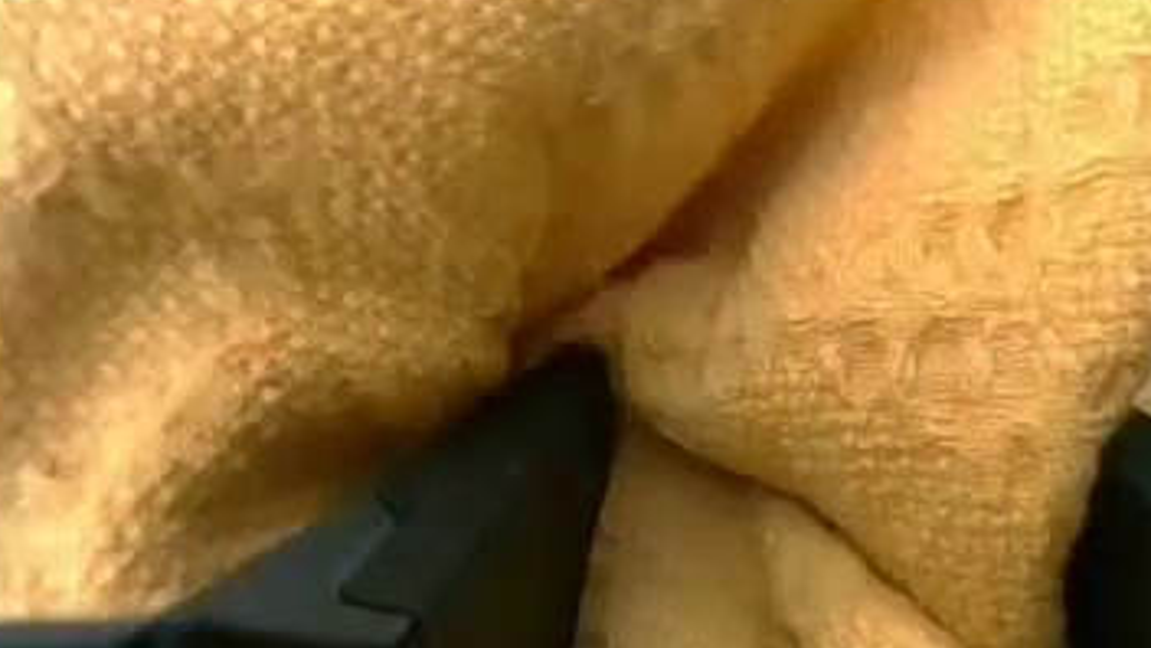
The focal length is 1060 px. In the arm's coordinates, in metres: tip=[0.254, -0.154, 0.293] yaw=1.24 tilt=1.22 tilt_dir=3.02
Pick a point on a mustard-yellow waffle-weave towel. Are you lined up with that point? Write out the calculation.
Mustard-yellow waffle-weave towel: pixel (717, 165)
Where the gripper would land if lowered straight down: (783, 408)
Error right in the image ≈ 0.008 m, ignoring height (the point only appears left of the landing spot because of the viewpoint)
Error up in the image ≈ 0.006 m
Image right, in the arm's axes = (cos(yaw), sin(yaw)) = (cos(1.24), sin(1.24)) = (0.325, 0.946)
Image up, in the arm's axes = (-sin(yaw), cos(yaw)) = (-0.946, 0.325)
Move = error right × image right + error up × image up = 0.008 × (0.325, 0.946) + 0.006 × (-0.946, 0.325) = (-0.003, 0.010) m
Goal = tip + move = (0.254, -0.154) + (-0.003, 0.010) = (0.251, -0.144) m
Length of the move = √((-0.003)² + 0.010²) = 0.010 m
Lined up (within 0.02 m)? 0.010 < 0.02, so yes
